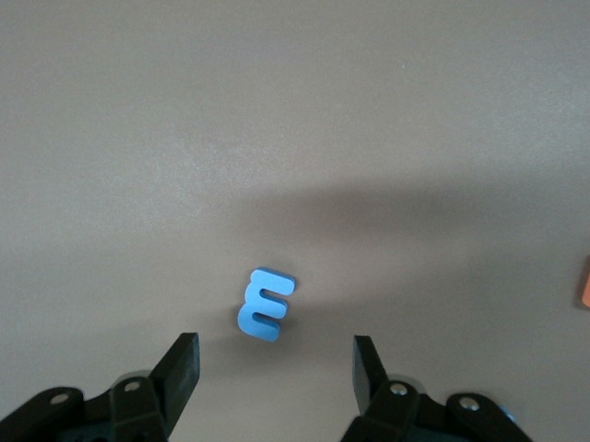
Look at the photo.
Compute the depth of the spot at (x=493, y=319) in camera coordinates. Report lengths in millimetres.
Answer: The spot at (x=493, y=319) lies at roughly 198 millimeters from the camera.
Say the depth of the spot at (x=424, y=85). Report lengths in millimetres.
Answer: In this image, the depth of the spot at (x=424, y=85) is roughly 188 millimeters.
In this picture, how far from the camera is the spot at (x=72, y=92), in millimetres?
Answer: The estimated depth of the spot at (x=72, y=92) from the camera is 193 millimeters.
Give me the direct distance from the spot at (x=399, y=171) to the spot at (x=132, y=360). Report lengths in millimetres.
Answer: The direct distance between the spot at (x=399, y=171) and the spot at (x=132, y=360) works out to 186 millimeters.
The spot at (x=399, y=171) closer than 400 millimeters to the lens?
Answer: yep
